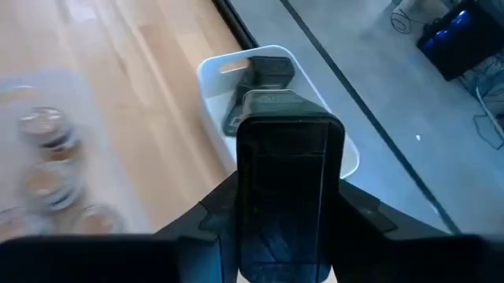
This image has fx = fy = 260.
x, y, z in cm of the small jar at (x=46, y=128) relative to the camera (x right, y up, z backward)? (-21.1, 1.4, -25.9)
